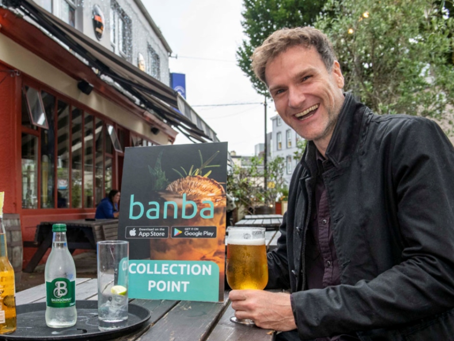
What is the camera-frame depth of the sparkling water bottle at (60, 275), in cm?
122.6
